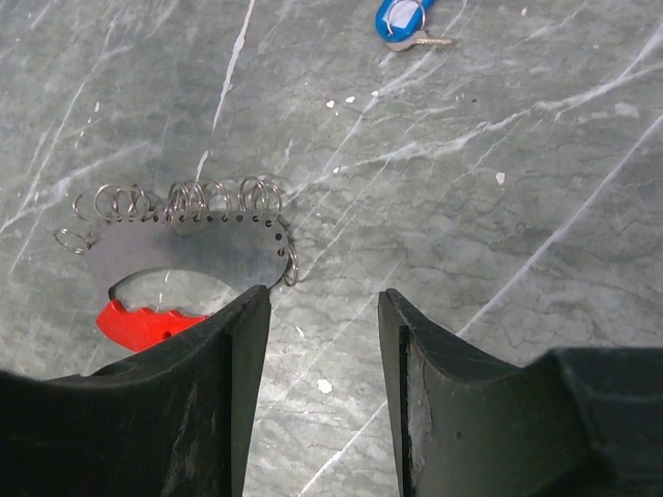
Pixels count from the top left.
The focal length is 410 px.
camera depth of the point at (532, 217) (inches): 6.9
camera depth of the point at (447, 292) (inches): 7.4
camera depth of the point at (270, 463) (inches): 8.5
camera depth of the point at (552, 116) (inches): 6.9
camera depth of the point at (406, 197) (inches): 7.7
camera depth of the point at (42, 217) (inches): 11.4
